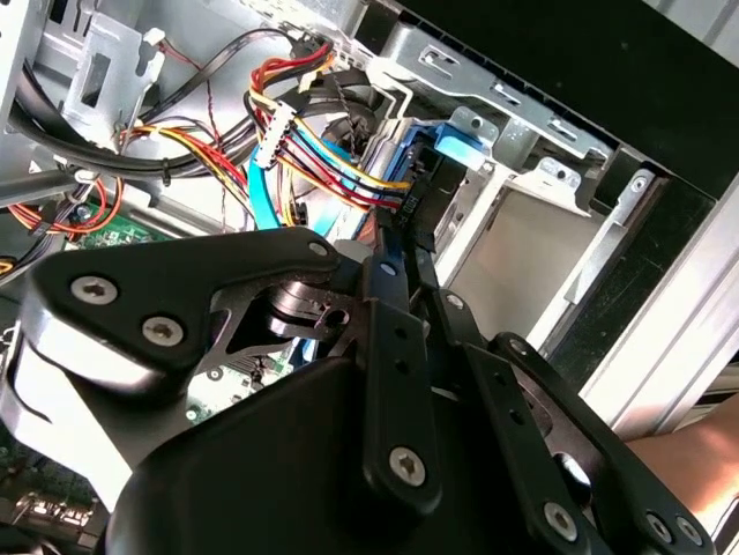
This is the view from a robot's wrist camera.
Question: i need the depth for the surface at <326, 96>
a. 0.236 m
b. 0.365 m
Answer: a.

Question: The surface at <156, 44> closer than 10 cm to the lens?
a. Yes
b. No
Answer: b.

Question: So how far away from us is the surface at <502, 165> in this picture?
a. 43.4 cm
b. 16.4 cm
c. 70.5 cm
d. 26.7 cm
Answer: b.

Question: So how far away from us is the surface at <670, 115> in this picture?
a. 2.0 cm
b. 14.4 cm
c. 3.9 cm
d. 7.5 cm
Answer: b.

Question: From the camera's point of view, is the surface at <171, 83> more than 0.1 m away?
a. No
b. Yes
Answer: b.

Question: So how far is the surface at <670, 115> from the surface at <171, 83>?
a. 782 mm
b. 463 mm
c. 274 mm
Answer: c.

